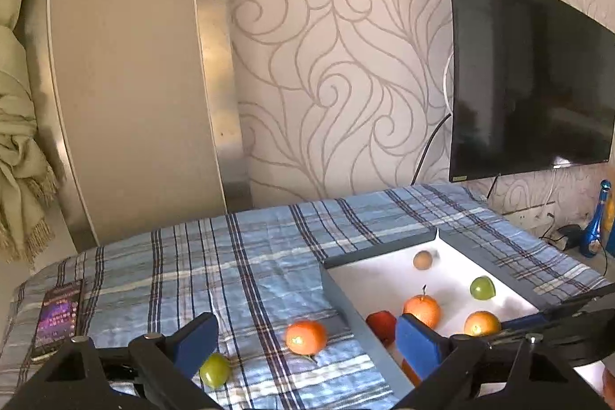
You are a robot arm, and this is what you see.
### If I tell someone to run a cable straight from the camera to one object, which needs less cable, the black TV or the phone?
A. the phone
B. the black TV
A

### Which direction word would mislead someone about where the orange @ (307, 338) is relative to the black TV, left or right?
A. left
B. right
B

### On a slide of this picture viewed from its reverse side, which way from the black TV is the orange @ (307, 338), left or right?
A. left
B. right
B

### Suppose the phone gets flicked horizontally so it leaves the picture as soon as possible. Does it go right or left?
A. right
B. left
B

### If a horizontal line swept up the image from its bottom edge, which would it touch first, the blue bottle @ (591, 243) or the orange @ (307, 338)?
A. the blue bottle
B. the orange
B

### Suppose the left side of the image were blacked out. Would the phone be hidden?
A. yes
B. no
A

